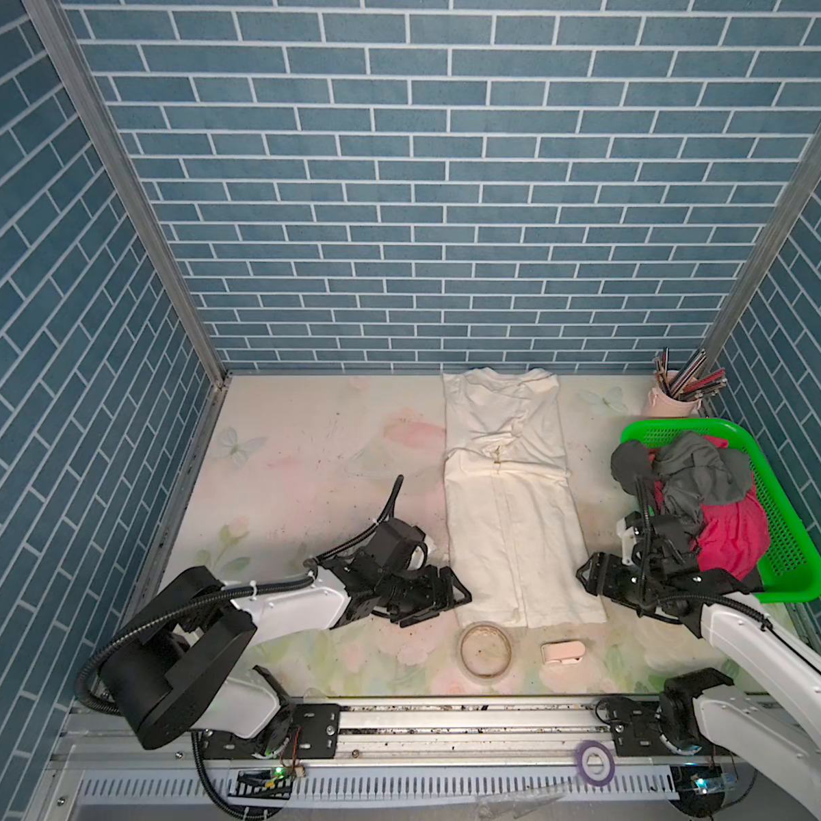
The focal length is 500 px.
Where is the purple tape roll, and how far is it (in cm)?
(585, 750), 72.9 cm
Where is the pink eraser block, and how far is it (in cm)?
(571, 652), 80.7 cm
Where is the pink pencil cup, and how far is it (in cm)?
(659, 404), 106.2 cm
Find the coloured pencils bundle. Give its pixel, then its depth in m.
(687, 381), 1.077 m
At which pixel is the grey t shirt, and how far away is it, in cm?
(700, 471), 90.9 cm
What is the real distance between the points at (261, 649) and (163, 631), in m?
0.429
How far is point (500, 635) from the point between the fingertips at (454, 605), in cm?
8.9
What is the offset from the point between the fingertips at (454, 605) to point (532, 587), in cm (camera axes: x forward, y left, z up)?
4.8, -14.0, 1.5
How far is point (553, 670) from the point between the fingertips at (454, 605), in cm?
18.6
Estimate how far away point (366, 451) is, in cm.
109.3
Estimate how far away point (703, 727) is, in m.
0.632
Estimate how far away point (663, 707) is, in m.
0.692
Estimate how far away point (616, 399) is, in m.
1.202
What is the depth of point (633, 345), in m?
1.221
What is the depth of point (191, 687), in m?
0.427
